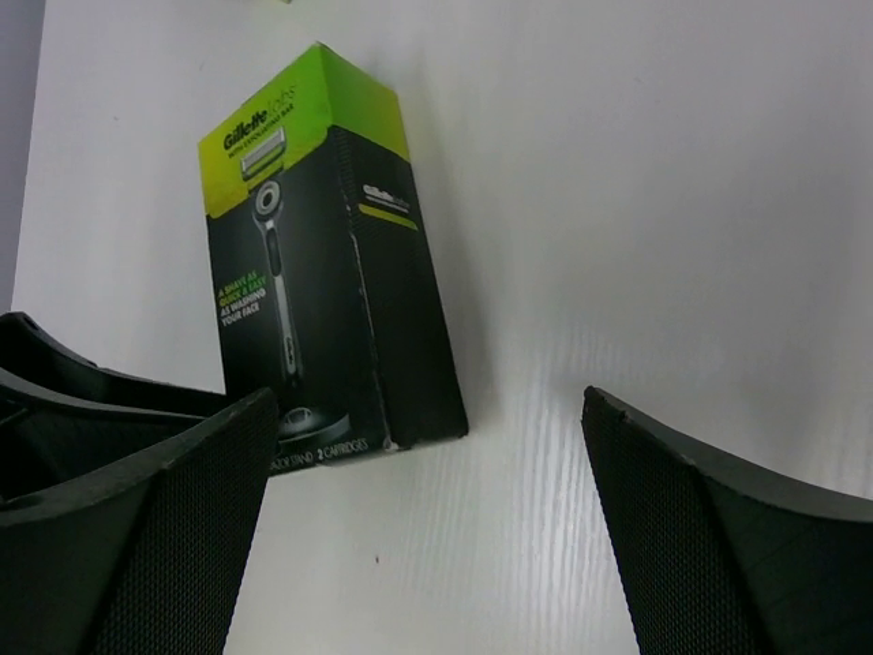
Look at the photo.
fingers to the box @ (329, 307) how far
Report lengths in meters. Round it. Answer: 0.09
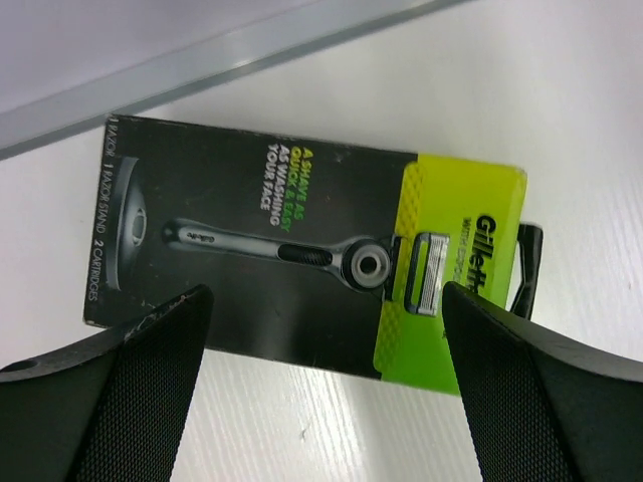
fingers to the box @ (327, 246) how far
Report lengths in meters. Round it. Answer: 0.02
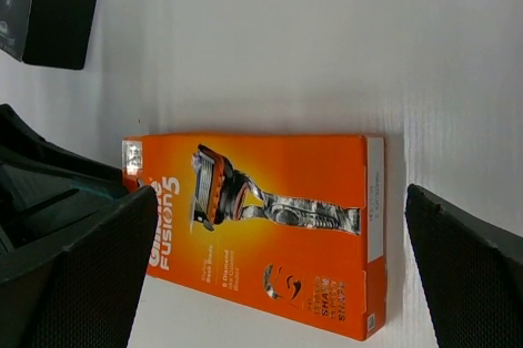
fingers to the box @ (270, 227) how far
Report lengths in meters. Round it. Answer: 0.09
